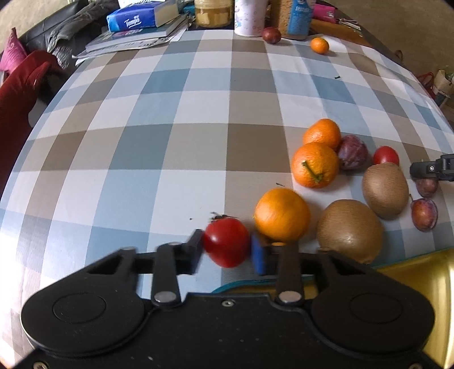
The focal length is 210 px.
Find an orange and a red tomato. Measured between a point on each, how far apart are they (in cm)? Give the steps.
Orange: pixel (281, 214), depth ~ 14.3 cm
Red tomato: pixel (226, 237), depth ~ 13.4 cm
Gap in the image plane ~ 4.0 cm
Depth gap = 14.3 - 13.4 = 0.9 cm
Straight-line distance = sqrt(gap in the image plane**2 + depth gap**2) = sqrt(4.0**2 + 0.9**2) = 4.1 cm
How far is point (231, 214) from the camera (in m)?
0.180
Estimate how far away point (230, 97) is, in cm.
25.5
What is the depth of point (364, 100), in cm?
26.8
